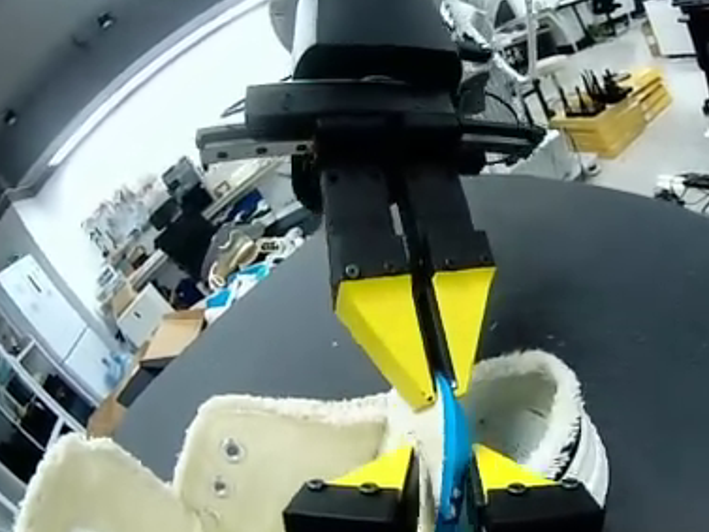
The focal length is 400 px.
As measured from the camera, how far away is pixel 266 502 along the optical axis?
0.431ft

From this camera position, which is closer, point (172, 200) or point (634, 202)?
point (634, 202)

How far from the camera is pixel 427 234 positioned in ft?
0.417

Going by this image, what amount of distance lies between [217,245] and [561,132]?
1578mm

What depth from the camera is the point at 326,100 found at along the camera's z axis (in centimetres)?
13.0

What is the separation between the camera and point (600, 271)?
20.5 centimetres

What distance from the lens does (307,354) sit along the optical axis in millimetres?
336

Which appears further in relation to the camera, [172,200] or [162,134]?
[162,134]

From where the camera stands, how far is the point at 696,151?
1.370m

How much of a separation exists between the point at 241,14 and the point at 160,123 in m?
1.534

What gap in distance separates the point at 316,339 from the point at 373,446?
0.219 meters

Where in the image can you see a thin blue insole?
(454, 420)

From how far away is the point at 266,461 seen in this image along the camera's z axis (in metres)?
0.130

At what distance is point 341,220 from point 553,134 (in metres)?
1.846

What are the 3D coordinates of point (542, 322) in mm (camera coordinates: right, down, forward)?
(105, 31, 203)

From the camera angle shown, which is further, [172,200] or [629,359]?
[172,200]

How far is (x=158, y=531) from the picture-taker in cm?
10.9

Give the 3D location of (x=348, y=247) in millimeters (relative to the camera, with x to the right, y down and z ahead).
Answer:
(-2, -6, 118)
